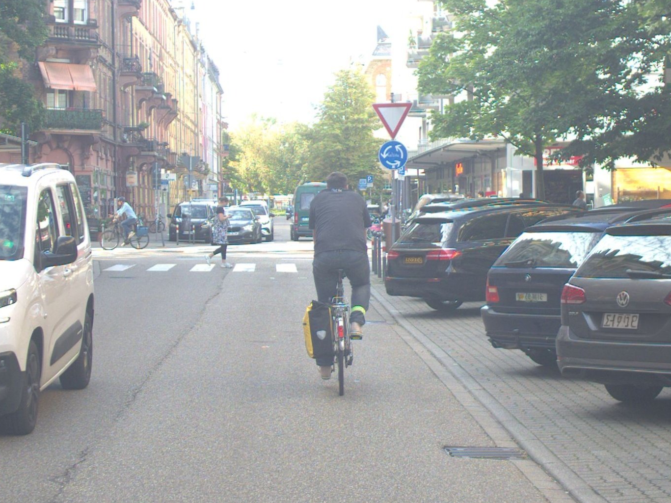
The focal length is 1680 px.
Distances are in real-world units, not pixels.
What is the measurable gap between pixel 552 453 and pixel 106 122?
58880 millimetres

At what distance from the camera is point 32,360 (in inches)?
418

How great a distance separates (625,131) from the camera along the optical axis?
3268 centimetres

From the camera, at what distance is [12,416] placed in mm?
10643

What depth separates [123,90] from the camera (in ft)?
252

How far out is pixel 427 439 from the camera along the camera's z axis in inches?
449

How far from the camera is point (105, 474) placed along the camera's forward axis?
9.64 m

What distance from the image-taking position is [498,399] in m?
13.6

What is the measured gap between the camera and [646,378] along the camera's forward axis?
11679mm

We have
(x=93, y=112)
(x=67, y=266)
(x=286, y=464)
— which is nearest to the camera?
(x=286, y=464)

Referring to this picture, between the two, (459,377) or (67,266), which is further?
(459,377)

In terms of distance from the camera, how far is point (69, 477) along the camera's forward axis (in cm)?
956

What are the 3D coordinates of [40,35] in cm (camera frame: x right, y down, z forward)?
(-1077, -782, 6106)

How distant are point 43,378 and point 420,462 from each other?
8.26 feet

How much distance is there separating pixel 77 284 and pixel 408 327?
10044 millimetres

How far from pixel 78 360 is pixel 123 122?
65297 mm

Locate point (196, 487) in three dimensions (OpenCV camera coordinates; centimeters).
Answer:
(-76, 128, 921)

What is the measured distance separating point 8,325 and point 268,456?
1.84m

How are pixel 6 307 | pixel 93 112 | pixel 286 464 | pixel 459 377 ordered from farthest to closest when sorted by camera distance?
pixel 93 112 > pixel 459 377 > pixel 6 307 > pixel 286 464

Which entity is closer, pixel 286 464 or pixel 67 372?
pixel 286 464

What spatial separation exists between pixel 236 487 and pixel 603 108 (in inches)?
936

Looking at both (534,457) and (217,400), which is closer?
(534,457)

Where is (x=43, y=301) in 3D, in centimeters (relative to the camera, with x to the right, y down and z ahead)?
(-191, 33, 1097)
